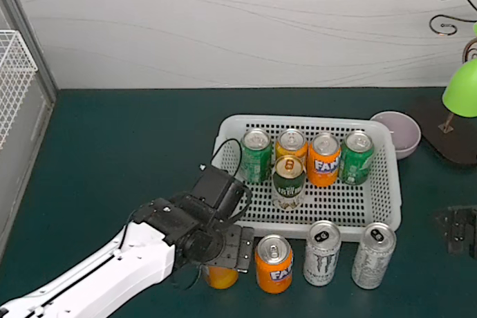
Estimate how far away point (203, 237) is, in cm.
60.5
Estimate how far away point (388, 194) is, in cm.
95.6
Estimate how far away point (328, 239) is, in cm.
83.1
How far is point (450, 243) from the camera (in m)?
0.680
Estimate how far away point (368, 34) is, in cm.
120.0
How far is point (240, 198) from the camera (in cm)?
70.2
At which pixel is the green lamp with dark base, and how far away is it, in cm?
(453, 131), 115.4 cm
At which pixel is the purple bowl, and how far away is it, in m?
(406, 131), 1.121 m
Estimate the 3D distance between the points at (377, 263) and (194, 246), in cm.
36.9
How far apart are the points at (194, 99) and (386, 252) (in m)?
0.634
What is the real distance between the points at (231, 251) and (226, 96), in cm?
55.6
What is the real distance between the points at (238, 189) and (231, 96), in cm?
57.9
